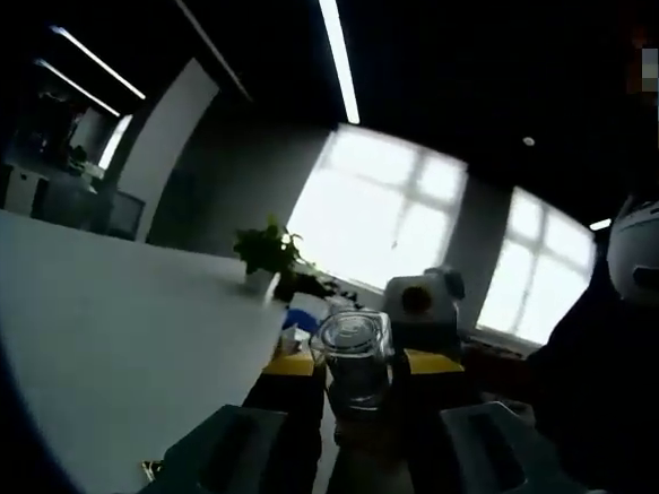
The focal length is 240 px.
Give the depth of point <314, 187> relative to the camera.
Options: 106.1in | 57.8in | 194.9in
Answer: 106.1in
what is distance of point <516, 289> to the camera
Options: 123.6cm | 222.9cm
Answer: 222.9cm
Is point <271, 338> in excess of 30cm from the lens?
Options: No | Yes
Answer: Yes
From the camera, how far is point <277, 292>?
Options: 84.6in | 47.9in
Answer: 47.9in
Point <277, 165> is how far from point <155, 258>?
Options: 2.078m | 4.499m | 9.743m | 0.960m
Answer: 2.078m
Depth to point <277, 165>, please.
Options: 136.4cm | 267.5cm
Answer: 267.5cm
